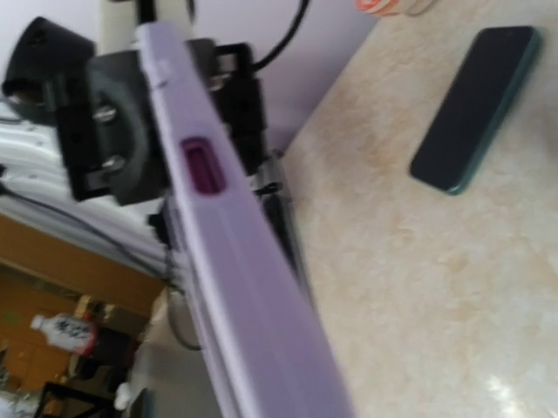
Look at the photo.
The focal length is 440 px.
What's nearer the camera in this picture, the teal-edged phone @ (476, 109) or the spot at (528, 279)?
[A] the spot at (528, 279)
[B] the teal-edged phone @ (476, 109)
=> [A] the spot at (528, 279)
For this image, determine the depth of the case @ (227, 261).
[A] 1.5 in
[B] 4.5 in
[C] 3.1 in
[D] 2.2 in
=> [D] 2.2 in
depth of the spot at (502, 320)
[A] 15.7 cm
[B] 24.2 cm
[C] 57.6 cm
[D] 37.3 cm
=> [B] 24.2 cm
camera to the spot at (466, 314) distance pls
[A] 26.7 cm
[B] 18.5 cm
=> [A] 26.7 cm
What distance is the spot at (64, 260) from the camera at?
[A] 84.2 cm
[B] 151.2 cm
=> [B] 151.2 cm
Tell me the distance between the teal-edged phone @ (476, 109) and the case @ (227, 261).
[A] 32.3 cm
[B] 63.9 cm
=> [A] 32.3 cm
